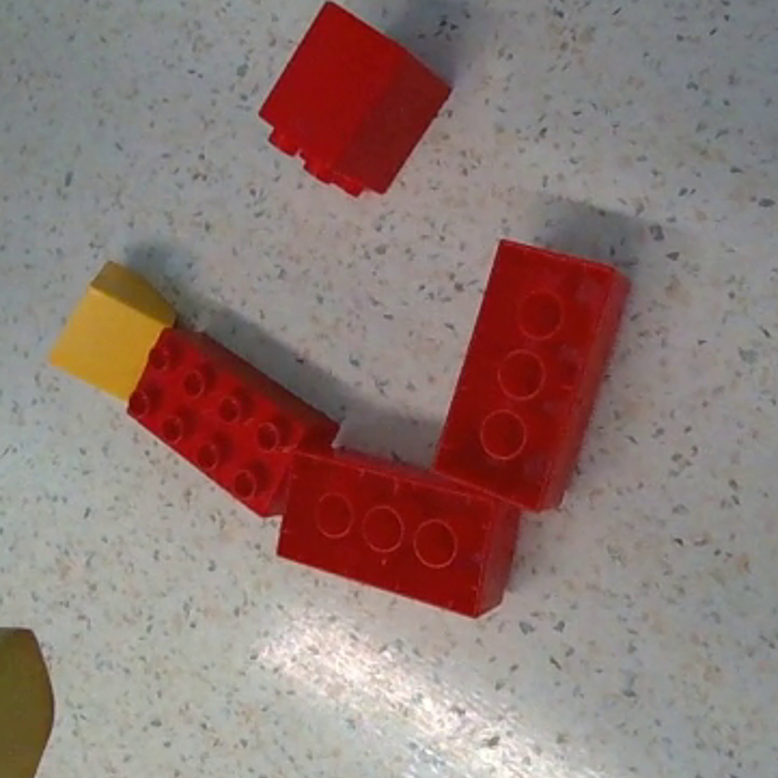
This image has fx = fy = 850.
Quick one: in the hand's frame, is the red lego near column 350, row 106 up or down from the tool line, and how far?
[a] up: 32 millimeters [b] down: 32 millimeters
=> [a]
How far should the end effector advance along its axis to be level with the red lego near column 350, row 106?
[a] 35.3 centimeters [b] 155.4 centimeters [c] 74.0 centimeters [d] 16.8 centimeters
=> [d]
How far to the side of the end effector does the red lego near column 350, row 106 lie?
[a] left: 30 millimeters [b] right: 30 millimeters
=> [a]
